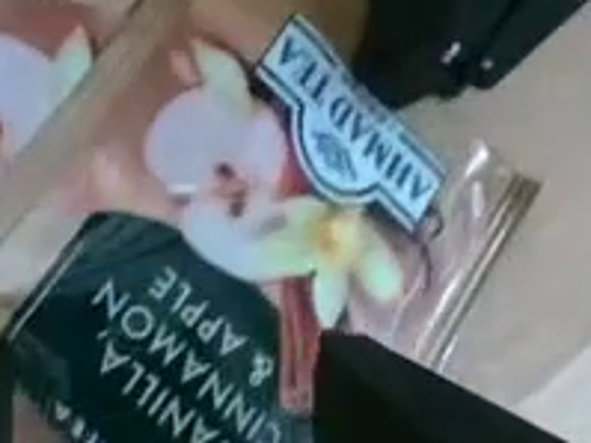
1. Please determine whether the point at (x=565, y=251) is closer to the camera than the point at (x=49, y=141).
No.
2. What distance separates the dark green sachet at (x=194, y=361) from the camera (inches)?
4.6 in.
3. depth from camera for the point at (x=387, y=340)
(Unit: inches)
5.6 in.
